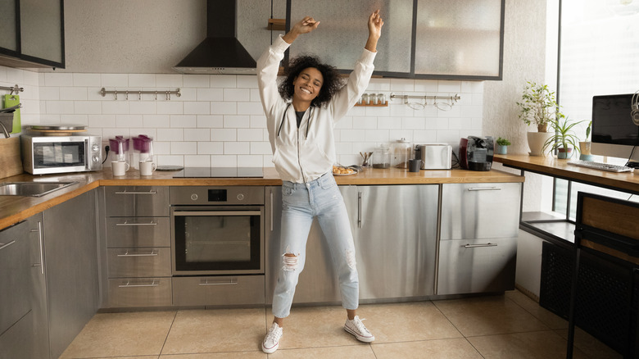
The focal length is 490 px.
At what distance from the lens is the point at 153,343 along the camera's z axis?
2.73 meters

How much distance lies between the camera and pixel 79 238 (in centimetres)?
268

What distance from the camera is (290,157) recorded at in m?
2.59

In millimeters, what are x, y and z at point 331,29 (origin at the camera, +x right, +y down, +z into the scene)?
(80, -1010, 3322)

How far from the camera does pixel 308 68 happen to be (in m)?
2.60

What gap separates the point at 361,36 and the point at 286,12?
53cm

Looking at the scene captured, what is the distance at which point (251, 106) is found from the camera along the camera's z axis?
3619mm

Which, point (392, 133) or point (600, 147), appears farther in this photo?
point (392, 133)

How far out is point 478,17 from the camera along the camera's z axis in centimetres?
349

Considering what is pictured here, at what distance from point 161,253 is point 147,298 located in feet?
1.00

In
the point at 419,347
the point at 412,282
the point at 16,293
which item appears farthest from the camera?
the point at 412,282

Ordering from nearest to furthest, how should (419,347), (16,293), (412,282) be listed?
(16,293), (419,347), (412,282)

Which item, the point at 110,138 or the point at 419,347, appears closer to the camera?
the point at 419,347

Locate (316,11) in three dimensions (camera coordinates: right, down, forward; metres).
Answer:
(-0.02, -1.11, 3.29)

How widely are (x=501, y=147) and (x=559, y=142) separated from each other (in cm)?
43

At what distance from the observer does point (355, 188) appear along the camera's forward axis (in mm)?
3096

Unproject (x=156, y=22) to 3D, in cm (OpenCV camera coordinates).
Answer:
(-115, -111, 350)

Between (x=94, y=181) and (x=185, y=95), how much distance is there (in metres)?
0.99

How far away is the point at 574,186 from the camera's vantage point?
12.0 ft

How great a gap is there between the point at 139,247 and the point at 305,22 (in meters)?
1.69

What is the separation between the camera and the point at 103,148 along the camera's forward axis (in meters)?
3.54

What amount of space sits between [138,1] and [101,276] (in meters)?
1.90

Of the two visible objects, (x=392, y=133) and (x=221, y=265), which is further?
(x=392, y=133)
